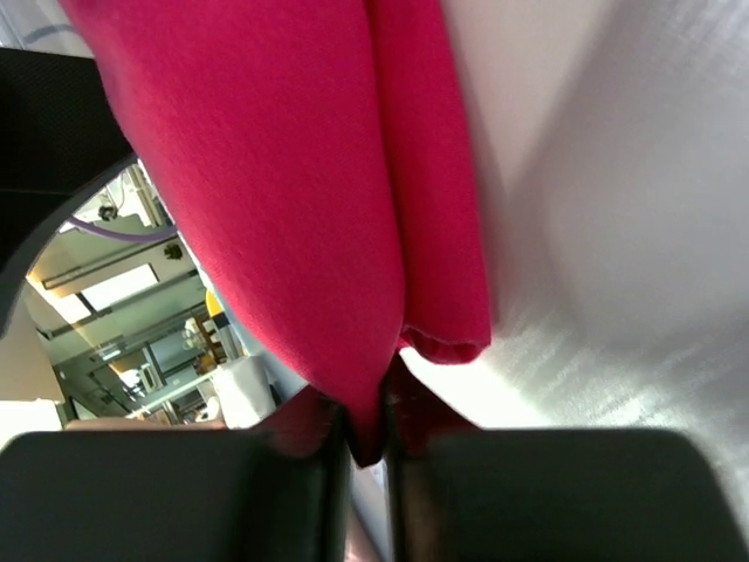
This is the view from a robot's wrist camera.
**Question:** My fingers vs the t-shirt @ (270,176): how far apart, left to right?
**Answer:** Left: 1.8 centimeters.

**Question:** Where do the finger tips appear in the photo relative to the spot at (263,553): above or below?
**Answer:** Above.

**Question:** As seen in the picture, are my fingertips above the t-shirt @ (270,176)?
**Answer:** No.

